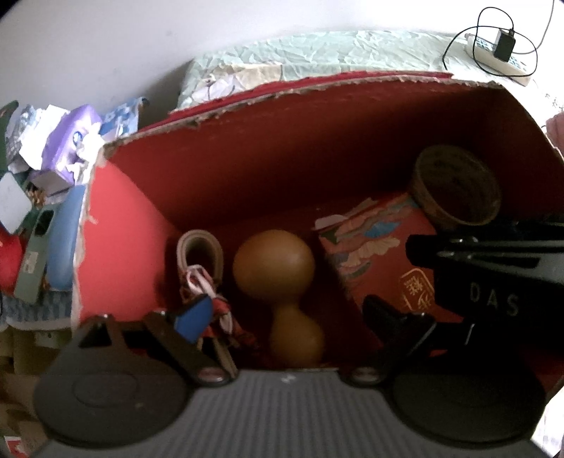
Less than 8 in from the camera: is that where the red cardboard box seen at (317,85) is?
Yes
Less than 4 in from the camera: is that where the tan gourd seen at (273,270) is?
No
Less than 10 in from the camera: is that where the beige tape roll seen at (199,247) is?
Yes
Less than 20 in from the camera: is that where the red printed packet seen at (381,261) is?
Yes
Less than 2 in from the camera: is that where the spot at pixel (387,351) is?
No
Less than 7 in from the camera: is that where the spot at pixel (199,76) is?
No
